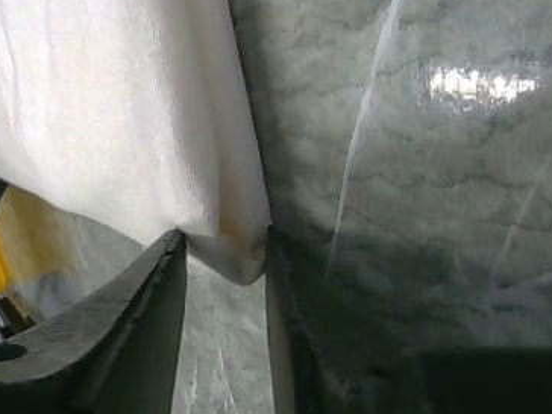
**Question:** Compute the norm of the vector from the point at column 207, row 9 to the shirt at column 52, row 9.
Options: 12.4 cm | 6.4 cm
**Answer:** 6.4 cm

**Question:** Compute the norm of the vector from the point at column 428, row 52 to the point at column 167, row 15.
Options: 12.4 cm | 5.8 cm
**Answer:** 5.8 cm

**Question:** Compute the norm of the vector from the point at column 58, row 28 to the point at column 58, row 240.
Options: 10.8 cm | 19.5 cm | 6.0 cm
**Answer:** 19.5 cm

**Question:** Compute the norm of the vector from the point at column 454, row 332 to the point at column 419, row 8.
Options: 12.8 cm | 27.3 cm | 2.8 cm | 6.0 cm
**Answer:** 6.0 cm

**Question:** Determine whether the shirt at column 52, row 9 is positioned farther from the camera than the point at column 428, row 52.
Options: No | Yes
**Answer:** Yes

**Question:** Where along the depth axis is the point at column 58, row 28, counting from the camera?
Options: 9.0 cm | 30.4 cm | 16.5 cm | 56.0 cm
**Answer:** 16.5 cm

